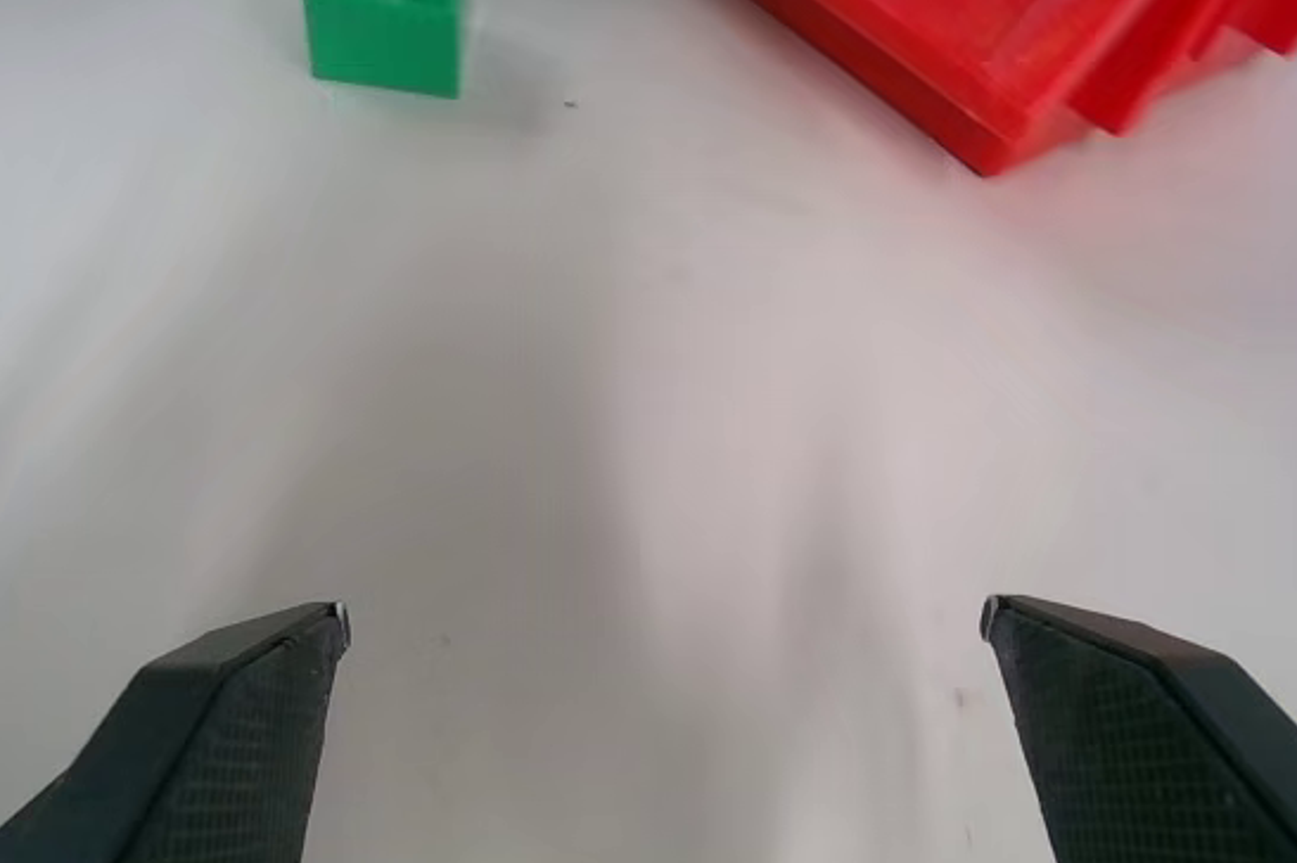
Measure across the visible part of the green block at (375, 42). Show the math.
Real size ~ 3.3 cm
Edges: (307, 42), (463, 42)
Size in pixels = 463 - 307 = 156 px
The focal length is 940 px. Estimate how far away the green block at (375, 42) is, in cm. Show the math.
Depth = focal length * real size / size in pixels = 940 * 3.3 / 156 = 19.9 cm
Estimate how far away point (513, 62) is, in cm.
21.9
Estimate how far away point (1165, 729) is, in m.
0.071
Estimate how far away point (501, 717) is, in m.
0.135
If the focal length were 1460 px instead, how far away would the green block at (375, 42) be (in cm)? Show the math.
Depth = focal length * real size / size in pixels = 1460 * 3.3 / 156 = 30.9 cm
